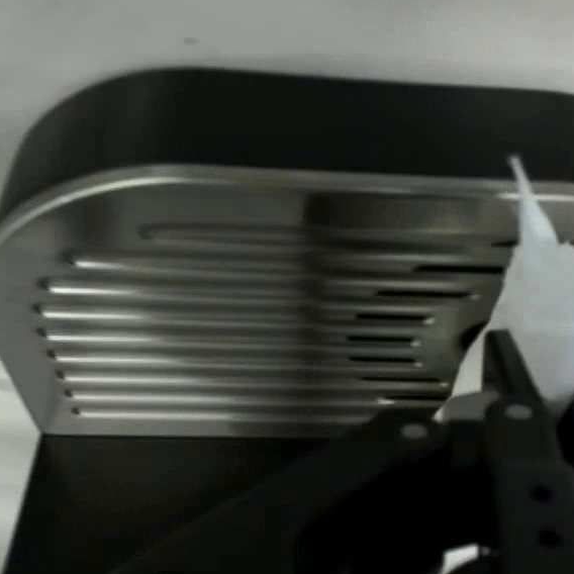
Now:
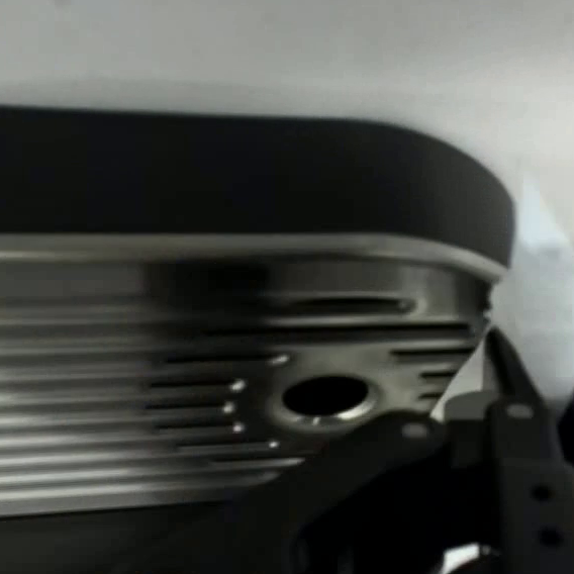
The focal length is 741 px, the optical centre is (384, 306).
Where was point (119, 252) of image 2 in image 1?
[372, 195]
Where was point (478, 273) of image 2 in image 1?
out of view
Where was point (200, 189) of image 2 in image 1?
[435, 147]
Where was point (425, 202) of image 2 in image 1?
out of view
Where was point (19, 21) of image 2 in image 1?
[305, 0]
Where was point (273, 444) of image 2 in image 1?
[443, 383]
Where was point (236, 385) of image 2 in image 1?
[427, 321]
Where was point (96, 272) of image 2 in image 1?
[348, 212]
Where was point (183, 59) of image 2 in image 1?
[428, 35]
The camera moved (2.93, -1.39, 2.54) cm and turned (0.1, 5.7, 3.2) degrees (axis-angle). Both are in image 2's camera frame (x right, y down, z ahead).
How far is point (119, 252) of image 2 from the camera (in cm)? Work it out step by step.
In image 1: (372, 195)
Lens distortion: small
Without the rotation = (372, 195) rotated by (-0.1, -5.7, -3.2) degrees = (292, 198)
Parallax in x = 292 - 119 = 173 px
Pixels from centre = 292 - 384 = -92 px
Depth = (focal length × move right - pixels from centre × move ahead) / parallax = (741 × 2.93 - (-92) × 2.54) / 173 = (2171.13 - (-233.68)) / 173 = 2404.81 / 173 = 13.9 cm
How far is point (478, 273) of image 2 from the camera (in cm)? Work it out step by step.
In image 1: out of view, so can't triangulate
Estimated depth ≈ 16.1 cm
